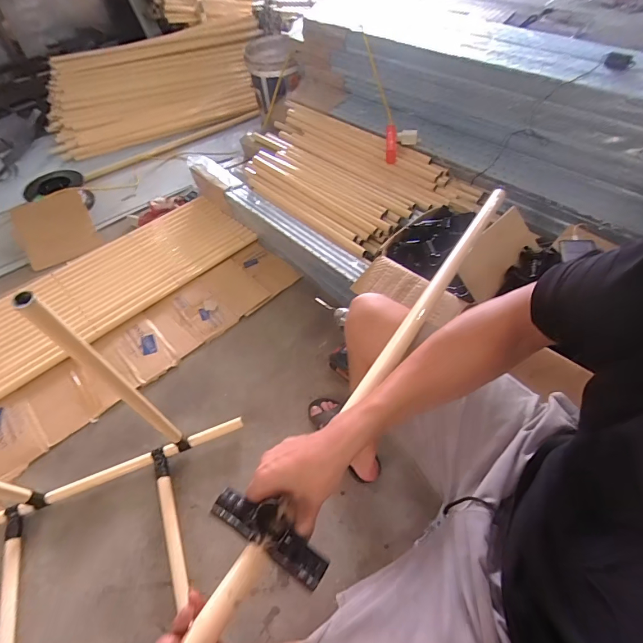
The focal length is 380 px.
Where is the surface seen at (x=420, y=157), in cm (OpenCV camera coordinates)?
(36.4, -60.2, 140.4)

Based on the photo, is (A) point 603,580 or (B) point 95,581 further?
(B) point 95,581

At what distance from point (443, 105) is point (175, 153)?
1230 mm

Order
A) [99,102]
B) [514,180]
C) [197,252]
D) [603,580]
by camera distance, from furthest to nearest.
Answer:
[99,102] → [197,252] → [514,180] → [603,580]

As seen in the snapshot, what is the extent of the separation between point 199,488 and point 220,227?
38.63 inches

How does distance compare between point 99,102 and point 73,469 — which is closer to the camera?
point 73,469

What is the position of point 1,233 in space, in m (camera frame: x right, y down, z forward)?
(-1.154, -0.317, 1.378)

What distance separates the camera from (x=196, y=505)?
908 mm

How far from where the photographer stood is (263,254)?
1418 mm

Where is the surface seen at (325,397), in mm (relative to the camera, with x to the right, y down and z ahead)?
(12, 214, 1075)

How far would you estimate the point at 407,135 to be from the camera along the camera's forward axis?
4.660 ft

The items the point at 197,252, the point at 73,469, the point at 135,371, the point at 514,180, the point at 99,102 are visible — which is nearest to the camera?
the point at 73,469

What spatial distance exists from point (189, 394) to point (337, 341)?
449 mm

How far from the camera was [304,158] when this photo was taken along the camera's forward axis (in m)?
1.47

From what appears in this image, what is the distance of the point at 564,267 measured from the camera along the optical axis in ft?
1.19

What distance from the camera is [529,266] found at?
936 mm

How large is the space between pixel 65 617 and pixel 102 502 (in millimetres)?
214

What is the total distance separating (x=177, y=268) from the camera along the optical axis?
138.2 cm

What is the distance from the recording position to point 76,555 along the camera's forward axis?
0.83 m

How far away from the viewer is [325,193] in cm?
133.7

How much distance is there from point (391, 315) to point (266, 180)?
0.98 m

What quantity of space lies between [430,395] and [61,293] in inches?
53.02

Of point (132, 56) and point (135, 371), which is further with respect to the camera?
point (132, 56)
